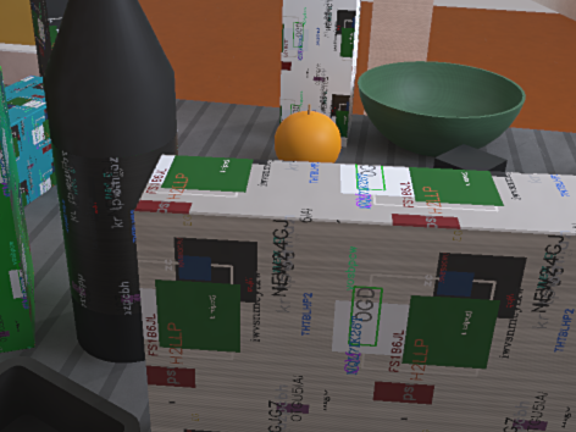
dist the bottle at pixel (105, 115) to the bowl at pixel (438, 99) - 543 millimeters
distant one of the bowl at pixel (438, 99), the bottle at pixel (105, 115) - the bowl
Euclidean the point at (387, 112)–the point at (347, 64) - 67 millimeters
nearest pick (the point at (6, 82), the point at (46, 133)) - the point at (46, 133)
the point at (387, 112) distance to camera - 733 millimeters
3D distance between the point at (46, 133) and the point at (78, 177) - 274 millimeters
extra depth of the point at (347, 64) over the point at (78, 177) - 328 millimeters
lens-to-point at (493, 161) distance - 664 millimeters
